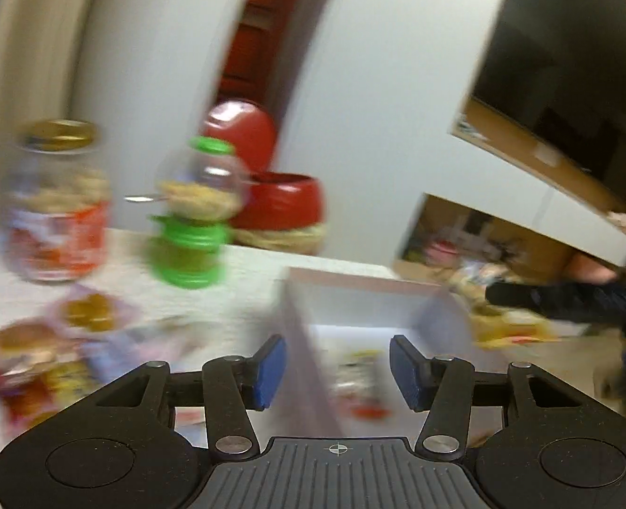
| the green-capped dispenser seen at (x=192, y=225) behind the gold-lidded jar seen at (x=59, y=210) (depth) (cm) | 9 |
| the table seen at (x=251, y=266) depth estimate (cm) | 43 |
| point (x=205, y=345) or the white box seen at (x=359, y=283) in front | point (x=205, y=345) |
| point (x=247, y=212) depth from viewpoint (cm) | 68 |
